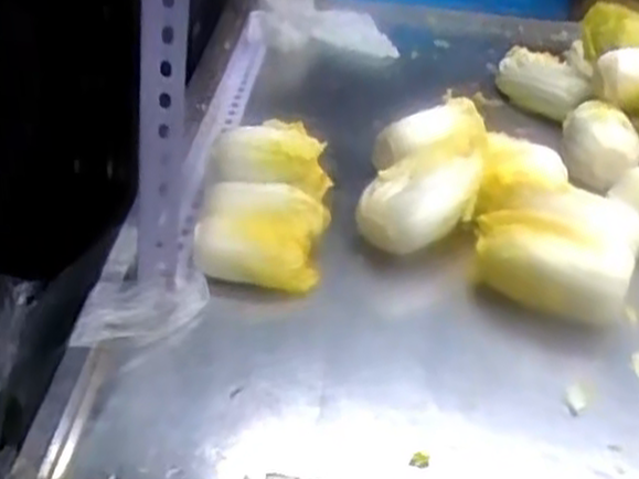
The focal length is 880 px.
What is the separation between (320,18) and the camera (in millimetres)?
1181

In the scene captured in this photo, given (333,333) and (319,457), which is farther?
(333,333)

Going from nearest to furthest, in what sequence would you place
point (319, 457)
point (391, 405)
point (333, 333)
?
point (319, 457) → point (391, 405) → point (333, 333)

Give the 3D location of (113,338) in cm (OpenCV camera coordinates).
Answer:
(-15.7, 7.5, 66.0)

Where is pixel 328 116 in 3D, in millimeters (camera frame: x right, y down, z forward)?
(10, -152, 1084)

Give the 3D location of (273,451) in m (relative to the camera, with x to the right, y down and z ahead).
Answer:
(-0.032, 0.145, 0.600)

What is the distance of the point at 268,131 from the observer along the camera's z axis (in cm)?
79.5

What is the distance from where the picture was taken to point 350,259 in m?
0.79

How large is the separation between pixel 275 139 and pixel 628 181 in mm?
365

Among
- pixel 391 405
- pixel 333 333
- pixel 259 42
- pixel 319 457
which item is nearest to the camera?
pixel 319 457

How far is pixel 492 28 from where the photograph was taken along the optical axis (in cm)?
131.7

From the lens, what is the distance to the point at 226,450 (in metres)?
0.59

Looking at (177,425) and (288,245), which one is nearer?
(177,425)

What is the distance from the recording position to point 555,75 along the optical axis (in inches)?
43.51

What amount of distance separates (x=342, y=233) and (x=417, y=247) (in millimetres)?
69

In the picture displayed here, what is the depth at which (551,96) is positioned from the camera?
110.3 centimetres

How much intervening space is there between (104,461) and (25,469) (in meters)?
0.05

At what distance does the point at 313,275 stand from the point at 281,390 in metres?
0.14

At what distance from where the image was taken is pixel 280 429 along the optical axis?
0.62 metres

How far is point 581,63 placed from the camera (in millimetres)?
1104

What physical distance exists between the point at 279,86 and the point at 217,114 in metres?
0.12

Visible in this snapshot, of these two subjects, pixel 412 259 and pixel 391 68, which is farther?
pixel 391 68

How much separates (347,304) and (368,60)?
50.7cm
